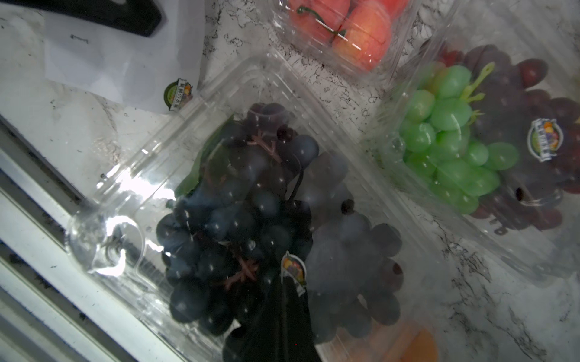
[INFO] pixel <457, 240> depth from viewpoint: 0.211 metres
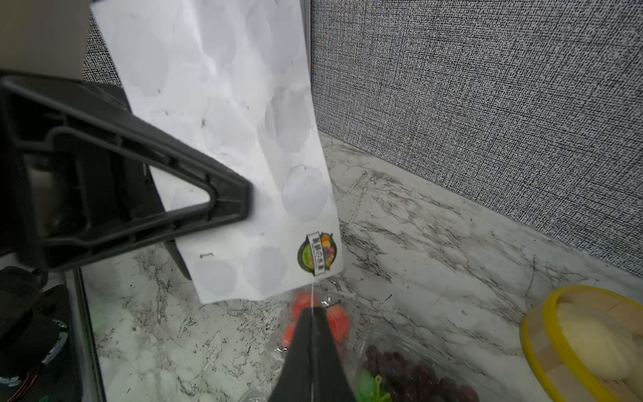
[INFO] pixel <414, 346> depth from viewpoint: 0.328 metres
